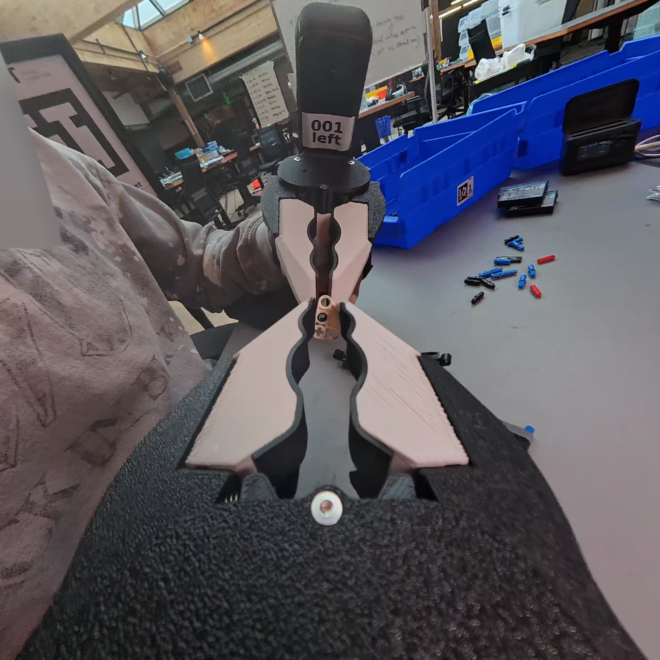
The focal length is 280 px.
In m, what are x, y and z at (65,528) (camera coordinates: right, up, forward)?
(-0.172, -0.129, 0.180)

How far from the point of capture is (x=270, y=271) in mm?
350

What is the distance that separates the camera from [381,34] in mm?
1788

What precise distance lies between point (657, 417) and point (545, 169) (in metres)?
0.468

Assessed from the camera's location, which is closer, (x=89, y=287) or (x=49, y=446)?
(x=49, y=446)

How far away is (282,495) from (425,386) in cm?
15.6

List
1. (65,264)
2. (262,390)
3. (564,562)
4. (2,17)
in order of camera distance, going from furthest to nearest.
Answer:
(2,17)
(65,264)
(262,390)
(564,562)

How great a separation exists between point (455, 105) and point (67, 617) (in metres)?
6.095

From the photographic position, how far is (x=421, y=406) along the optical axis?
77mm

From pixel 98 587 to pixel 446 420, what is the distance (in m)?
0.076

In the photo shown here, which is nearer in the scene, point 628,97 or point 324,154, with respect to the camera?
point 324,154

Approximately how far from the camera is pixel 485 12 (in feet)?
11.968

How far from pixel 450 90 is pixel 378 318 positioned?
227.67 inches

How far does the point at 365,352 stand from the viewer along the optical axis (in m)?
0.098

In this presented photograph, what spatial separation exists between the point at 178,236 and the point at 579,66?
808 millimetres

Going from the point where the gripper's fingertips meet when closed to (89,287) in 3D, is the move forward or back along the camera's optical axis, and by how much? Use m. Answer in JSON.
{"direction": "forward", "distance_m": 0.086}

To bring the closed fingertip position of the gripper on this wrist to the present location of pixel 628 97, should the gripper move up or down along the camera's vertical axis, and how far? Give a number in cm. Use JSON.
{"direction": "up", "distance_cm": 29.9}

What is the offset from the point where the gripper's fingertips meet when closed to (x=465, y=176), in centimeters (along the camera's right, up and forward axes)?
(19.9, 21.0, 25.2)

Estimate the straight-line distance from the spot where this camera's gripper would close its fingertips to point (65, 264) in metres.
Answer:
0.236

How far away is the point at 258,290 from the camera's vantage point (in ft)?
1.268

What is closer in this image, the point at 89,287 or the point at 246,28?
the point at 89,287

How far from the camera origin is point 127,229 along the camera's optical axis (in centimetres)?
33.0

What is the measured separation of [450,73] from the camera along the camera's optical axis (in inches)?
170.08

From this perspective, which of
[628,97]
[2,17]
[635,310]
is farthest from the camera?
[2,17]

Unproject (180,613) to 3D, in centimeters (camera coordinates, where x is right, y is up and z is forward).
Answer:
(-2.2, -4.1, 4.0)

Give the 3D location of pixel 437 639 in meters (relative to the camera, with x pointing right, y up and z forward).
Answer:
(0.015, -0.042, 0.038)

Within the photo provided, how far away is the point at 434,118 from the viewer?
202.4 cm
